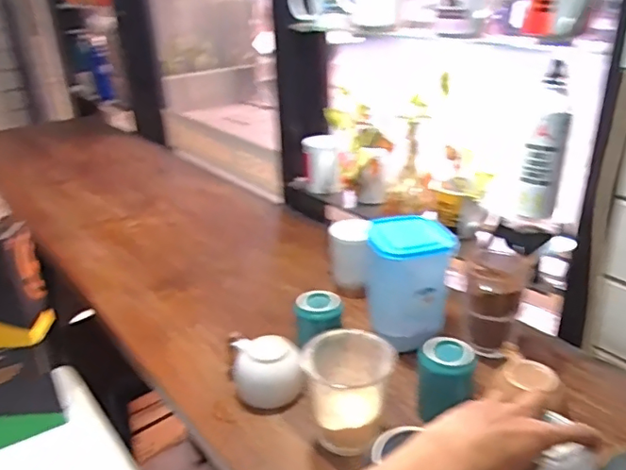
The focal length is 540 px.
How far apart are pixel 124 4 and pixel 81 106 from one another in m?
0.653

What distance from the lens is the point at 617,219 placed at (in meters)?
0.595

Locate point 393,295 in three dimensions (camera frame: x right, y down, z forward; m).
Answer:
(0.100, 0.075, 0.661)

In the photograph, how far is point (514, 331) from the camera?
2.150 ft

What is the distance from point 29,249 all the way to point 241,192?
0.570 m

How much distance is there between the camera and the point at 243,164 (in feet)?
4.646

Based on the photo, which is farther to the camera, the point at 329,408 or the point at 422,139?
the point at 422,139

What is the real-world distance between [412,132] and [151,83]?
1094 mm

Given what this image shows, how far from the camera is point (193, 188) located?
122.9 centimetres

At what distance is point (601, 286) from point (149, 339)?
1.978 ft

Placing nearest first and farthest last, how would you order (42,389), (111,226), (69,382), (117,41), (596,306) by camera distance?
1. (596,306)
2. (42,389)
3. (69,382)
4. (111,226)
5. (117,41)

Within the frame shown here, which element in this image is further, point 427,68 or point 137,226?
point 137,226

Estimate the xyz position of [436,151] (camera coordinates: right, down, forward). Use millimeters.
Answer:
(192, -130, 830)

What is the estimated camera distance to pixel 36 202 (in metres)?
1.170

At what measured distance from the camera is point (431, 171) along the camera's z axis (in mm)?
844

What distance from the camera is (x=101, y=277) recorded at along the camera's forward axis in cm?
82.7

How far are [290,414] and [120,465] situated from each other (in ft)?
1.449

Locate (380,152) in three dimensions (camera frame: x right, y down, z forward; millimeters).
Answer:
(115, -140, 906)

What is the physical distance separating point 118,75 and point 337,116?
1.033 m

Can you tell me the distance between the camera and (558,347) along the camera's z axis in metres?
0.683

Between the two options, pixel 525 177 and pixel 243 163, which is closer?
pixel 525 177

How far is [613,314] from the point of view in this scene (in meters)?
0.632

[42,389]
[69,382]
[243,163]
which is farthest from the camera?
[243,163]
